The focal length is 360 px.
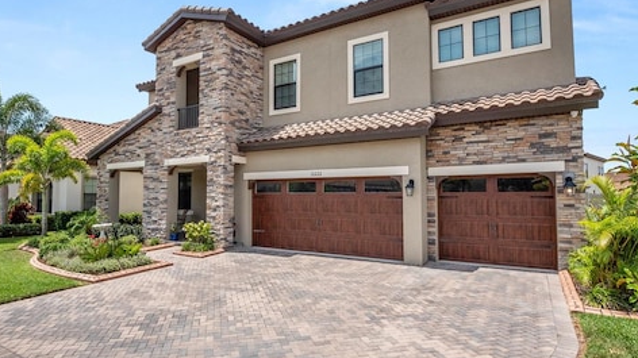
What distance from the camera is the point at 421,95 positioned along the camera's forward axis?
1227cm

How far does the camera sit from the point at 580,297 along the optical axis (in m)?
7.66

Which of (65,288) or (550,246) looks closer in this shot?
(65,288)

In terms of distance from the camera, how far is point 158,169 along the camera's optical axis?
15159mm

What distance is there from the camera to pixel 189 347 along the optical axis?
201 inches

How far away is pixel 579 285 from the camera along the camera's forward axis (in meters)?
8.47

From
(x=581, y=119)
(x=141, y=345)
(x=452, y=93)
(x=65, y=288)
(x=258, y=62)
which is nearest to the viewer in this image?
(x=141, y=345)

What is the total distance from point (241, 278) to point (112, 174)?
1144 cm

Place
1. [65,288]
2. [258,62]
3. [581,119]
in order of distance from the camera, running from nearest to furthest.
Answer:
[65,288]
[581,119]
[258,62]

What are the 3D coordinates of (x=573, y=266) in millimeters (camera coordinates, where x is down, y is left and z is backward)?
(2006, -5771, -8592)

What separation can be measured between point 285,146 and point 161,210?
6.43 m

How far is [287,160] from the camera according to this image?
13191mm

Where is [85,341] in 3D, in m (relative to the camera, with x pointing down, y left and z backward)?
(2.51, 3.63, -5.25)

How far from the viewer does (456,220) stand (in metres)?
11.2

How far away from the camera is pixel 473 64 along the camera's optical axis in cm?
1203

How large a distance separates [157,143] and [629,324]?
15.8m

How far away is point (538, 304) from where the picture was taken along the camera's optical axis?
7.38 meters

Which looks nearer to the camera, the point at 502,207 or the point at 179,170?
the point at 502,207

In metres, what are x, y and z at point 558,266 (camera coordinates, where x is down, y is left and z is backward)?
(2.34, -6.35, -10.01)

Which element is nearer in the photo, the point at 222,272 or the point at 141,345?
the point at 141,345

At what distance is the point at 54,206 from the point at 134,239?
12.0 meters

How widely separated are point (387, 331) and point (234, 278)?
4649 mm

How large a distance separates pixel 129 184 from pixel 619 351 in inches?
816
